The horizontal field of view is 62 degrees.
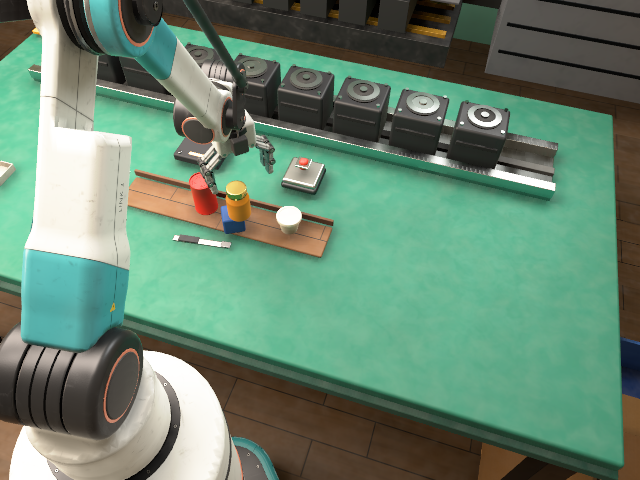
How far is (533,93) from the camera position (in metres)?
2.887

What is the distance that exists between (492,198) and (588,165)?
32.1 cm

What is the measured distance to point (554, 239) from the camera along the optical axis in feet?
4.316

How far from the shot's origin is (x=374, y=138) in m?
1.450

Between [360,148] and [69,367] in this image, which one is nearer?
[69,367]

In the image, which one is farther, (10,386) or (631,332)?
(631,332)

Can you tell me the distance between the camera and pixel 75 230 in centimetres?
55.0

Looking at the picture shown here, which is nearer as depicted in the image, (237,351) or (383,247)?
(237,351)

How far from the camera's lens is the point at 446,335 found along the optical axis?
114.8cm

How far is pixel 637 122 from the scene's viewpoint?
108.57 inches

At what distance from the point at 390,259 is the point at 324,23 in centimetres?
90.9

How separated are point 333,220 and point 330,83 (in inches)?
16.11

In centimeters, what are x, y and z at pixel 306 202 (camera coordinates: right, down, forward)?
(-3.5, -9.7, 137.2)

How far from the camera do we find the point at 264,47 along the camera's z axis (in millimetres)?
1791

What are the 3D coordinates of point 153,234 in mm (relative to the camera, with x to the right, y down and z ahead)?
(-406, -13, 1297)

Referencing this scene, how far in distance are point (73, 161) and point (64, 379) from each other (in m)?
0.227

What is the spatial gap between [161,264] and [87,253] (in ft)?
2.324

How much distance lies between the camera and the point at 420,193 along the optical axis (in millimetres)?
1400

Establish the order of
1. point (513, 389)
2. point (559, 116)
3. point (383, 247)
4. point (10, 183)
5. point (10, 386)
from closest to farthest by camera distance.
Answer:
point (10, 386) < point (513, 389) < point (383, 247) < point (10, 183) < point (559, 116)

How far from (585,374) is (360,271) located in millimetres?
518

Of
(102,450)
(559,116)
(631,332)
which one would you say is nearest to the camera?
(102,450)

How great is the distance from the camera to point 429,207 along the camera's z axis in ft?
4.496

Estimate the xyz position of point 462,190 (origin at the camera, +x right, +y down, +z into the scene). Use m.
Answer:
(0.377, -0.131, 1.410)
